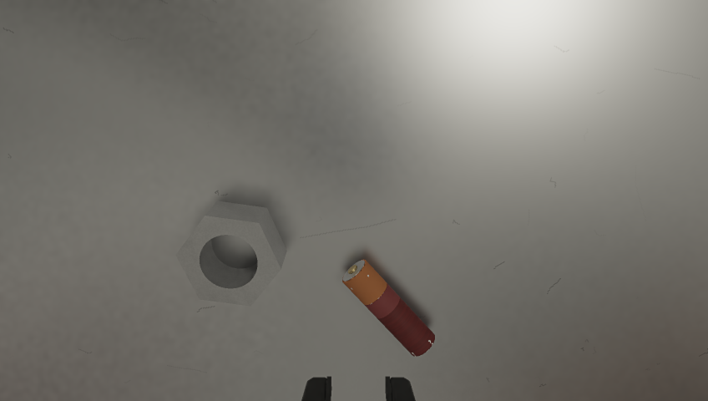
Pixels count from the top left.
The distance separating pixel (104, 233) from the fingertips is 6.1 in.
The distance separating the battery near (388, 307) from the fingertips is 3.7 in.
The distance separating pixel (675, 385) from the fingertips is 8.0 in.
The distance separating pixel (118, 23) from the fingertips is 6.7 in.
